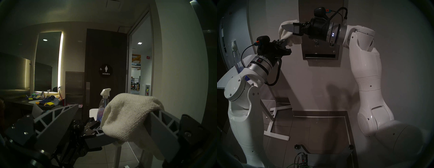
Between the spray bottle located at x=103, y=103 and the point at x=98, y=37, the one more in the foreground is the spray bottle located at x=103, y=103.
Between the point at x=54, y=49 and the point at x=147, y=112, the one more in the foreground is the point at x=147, y=112.
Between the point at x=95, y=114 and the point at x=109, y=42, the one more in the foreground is the point at x=95, y=114.
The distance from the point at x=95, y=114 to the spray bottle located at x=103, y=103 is 30 centimeters.
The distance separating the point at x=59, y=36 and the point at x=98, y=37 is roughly 96 centimeters.
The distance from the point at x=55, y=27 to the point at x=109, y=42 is 133 centimeters.
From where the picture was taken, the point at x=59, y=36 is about 175 centimeters away.
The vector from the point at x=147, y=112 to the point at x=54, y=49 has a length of 228 centimeters.
